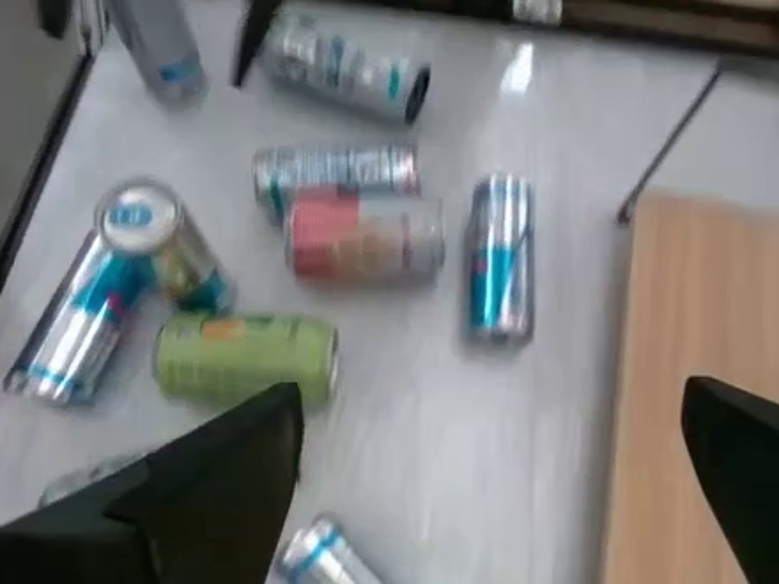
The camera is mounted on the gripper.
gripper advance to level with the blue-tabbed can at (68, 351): 0.271 metres
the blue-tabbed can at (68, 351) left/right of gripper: Left
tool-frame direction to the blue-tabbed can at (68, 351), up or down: Down
